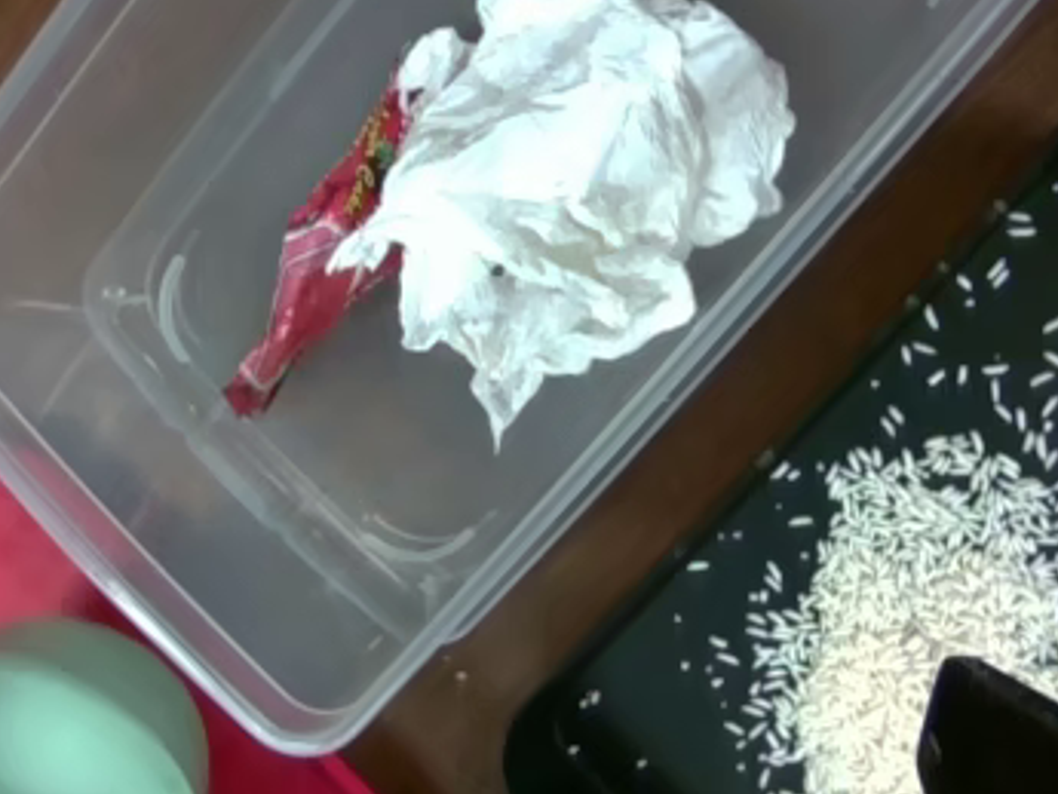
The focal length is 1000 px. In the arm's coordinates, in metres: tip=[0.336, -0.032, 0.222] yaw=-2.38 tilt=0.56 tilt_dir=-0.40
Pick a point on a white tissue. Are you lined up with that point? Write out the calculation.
White tissue: pixel (587, 167)
Going straight down, the gripper lands at: (625, 504)
Error right in the image ~ -0.007 m
Error up in the image ~ 0.101 m
Image right, in the arm's axes = (cos(yaw), sin(yaw)) = (cos(-2.38), sin(-2.38)) = (-0.724, -0.690)
Image up, in the arm's axes = (-sin(yaw), cos(yaw)) = (0.690, -0.724)
Move = error right * image right + error up * image up = -0.007 * (-0.724, -0.690) + 0.101 * (0.690, -0.724) = (0.075, -0.068) m
Goal = tip + move = (0.336, -0.032) + (0.075, -0.068) = (0.411, -0.100) m
Distance to move = sqrt(0.075**2 + (-0.068)**2) = 0.101 m
Lined up (within 0.02 m)? 0.101 >= 0.02, so no
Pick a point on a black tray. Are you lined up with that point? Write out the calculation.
Black tray: pixel (633, 789)
Going straight down, the gripper lands at: (625, 504)
Error right in the image ~ 0.001 m
Error up in the image ~ -0.090 m
Image right, in the arm's axes = (cos(yaw), sin(yaw)) = (cos(-2.38), sin(-2.38)) = (-0.724, -0.690)
Image up, in the arm's axes = (-sin(yaw), cos(yaw)) = (0.690, -0.724)
Move = error right * image right + error up * image up = 0.001 * (-0.724, -0.690) + (-0.090) * (0.690, -0.724) = (-0.063, 0.064) m
Goal = tip + move = (0.336, -0.032) + (-0.063, 0.064) = (0.273, 0.032) m
Distance to move = sqrt((-0.063)**2 + 0.064**2) = 0.090 m
Lined up (within 0.02 m)? 0.090 >= 0.02, so no
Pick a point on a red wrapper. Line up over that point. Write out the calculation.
Red wrapper: pixel (320, 292)
Going straight down, the gripper lands at: (625, 504)
Error right in the image ~ -0.096 m
Error up in the image ~ 0.068 m
Image right, in the arm's axes = (cos(yaw), sin(yaw)) = (cos(-2.38), sin(-2.38)) = (-0.724, -0.690)
Image up, in the arm's axes = (-sin(yaw), cos(yaw)) = (0.690, -0.724)
Move = error right * image right + error up * image up = -0.096 * (-0.724, -0.690) + 0.068 * (0.690, -0.724) = (0.116, 0.017) m
Goal = tip + move = (0.336, -0.032) + (0.116, 0.017) = (0.452, -0.015) m
Distance to move = sqrt(0.116**2 + 0.017**2) = 0.117 m
Lined up before moving (within 0.02 m)? 0.117 >= 0.02, so no
